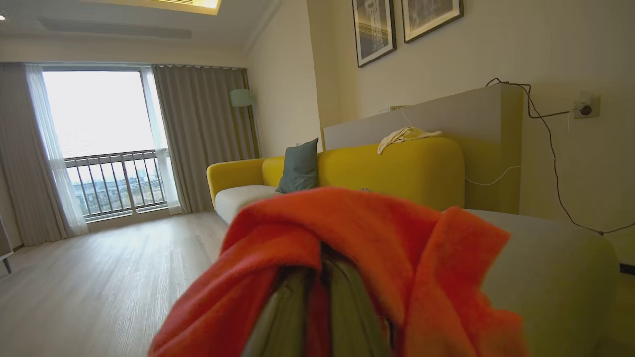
How far from the point at (126, 121) is the point at (274, 109) in metres? Answer: Straight line: 1.83 m.
Check if the point at (274, 109) is closer to camera than the point at (335, 110). True or false? Answer: False
hey which is further back, the point at (372, 111) or the point at (140, 72) Answer: The point at (140, 72) is more distant.
How far does the camera sit from the point at (126, 121) in metres? Answer: Maybe 2.96 m.
the depth at the point at (221, 57) in metres? Answer: Its depth is about 3.27 m.
